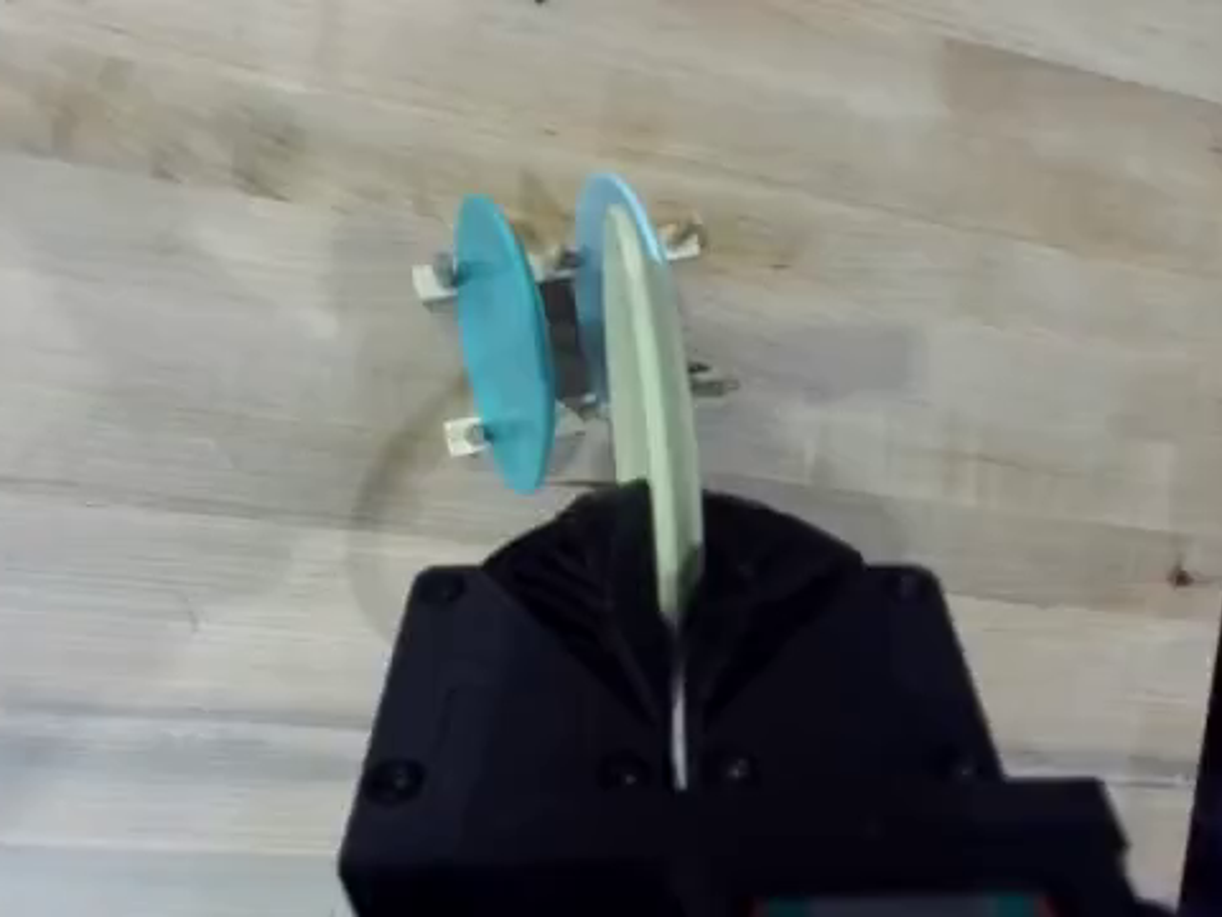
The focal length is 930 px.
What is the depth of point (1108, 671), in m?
0.493
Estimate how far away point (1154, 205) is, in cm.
48.5
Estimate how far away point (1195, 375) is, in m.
0.495
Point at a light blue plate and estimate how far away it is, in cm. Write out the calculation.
Pixel: (507, 360)
Endpoints: (484, 197), (526, 489)
Apparent size = √((526 - 484)² + (489 - 197)²) = 295 px
Physical size ≈ 10.7 cm
Depth = focal length × physical size / apparent size = 930 × 10.7 / 295 = 33.7 cm
